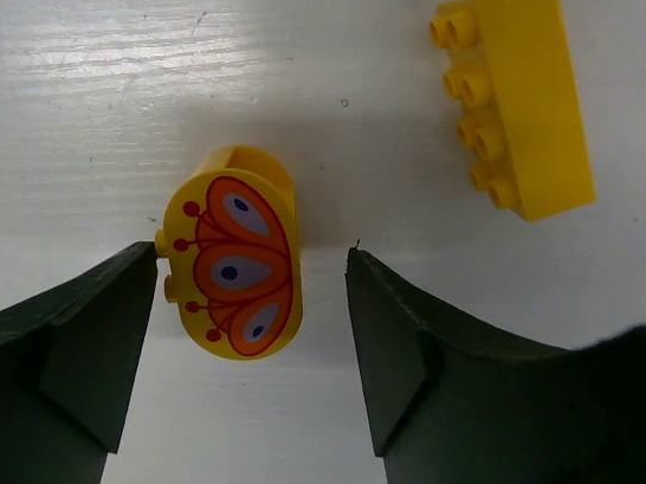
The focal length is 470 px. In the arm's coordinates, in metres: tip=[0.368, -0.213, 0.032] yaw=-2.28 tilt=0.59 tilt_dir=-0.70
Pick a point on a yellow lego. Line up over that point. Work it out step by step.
Yellow lego: at (510, 75)
Where the gripper would land: (248, 256)
Offset right in the picture ≈ 0.067 m
Offset up in the picture ≈ 0.057 m
Picture right, in the arm's axes = (cos(yaw), sin(yaw)) = (cos(-2.28), sin(-2.28)) = (-0.651, -0.759)
Picture up, in the arm's axes = (-sin(yaw), cos(yaw)) = (0.759, -0.651)
Move = offset right * picture right + offset up * picture up = 0.067 * (-0.651, -0.759) + 0.057 * (0.759, -0.651) = (0.000, -0.088) m
New position = tip + move = (0.368, -0.213) + (0.000, -0.088) = (0.368, -0.301) m
Length of the move = sqrt(0.000^2 + (-0.088)^2) = 0.088 m
Lined up to begin with (within 0.02 m)? 0.088 >= 0.02, so no
